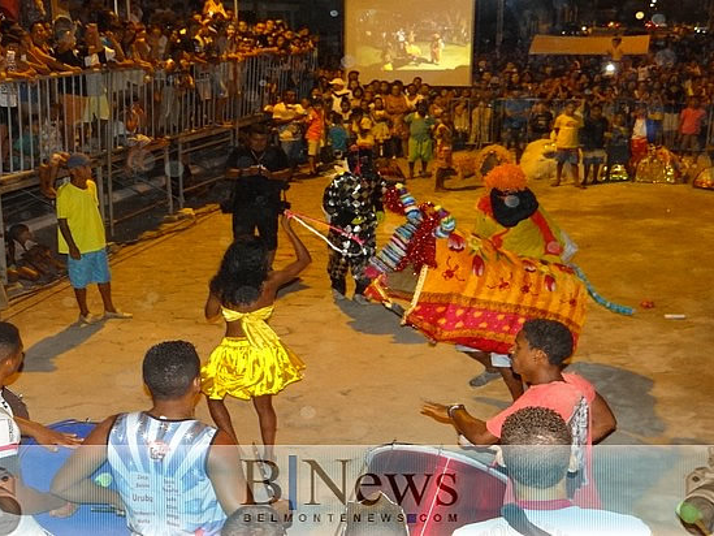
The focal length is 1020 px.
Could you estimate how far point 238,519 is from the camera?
10.0ft

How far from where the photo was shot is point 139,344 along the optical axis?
855cm

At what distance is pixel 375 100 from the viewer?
18160mm

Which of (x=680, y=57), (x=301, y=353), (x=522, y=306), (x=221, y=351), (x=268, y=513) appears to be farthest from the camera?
(x=680, y=57)

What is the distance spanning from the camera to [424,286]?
6.93 m

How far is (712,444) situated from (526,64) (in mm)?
23603

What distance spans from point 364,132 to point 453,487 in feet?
44.2

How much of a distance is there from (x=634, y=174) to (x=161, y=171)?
787cm

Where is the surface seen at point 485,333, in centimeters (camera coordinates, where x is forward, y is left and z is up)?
(693, -87, -44)

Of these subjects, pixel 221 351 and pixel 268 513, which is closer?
pixel 268 513

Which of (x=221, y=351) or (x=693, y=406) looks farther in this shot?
(x=693, y=406)

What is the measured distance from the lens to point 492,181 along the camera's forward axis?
307 inches

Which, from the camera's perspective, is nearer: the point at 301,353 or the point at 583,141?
the point at 301,353

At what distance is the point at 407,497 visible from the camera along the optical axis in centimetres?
434

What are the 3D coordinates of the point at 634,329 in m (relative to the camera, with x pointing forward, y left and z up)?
(9.03, -2.44, -0.54)

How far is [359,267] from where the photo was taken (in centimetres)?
939

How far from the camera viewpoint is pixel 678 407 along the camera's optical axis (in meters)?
7.24

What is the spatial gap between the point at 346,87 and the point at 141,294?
9925 millimetres

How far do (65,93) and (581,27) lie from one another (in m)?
34.0

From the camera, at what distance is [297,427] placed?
6797 mm

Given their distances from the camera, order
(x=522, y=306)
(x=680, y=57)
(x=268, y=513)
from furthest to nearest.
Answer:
(x=680, y=57) > (x=522, y=306) > (x=268, y=513)

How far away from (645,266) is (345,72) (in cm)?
1148

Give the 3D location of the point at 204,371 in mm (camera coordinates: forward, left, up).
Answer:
(5707, 850, -577)
